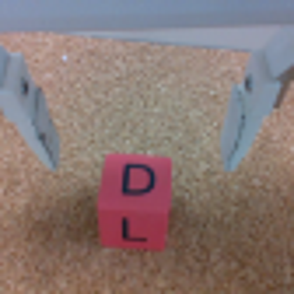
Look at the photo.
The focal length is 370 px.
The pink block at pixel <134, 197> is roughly 0.03 metres across.
